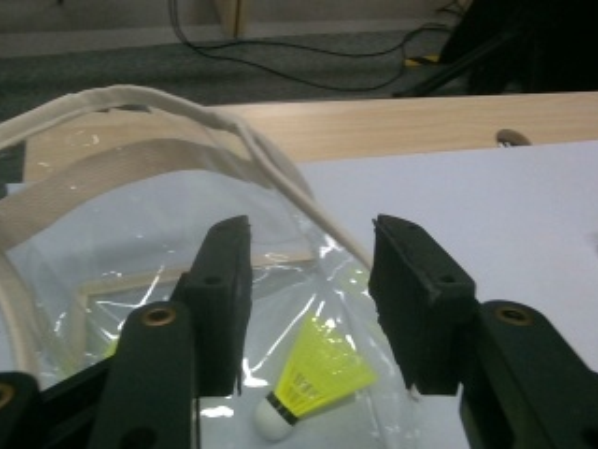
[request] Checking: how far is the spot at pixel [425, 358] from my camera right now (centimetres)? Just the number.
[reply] 7.8
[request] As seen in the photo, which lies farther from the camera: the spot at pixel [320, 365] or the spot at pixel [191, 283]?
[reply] spot at pixel [320, 365]
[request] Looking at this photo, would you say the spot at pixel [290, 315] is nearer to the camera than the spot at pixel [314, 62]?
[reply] Yep.
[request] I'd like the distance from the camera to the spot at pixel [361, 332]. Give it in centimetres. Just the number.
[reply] 33.0
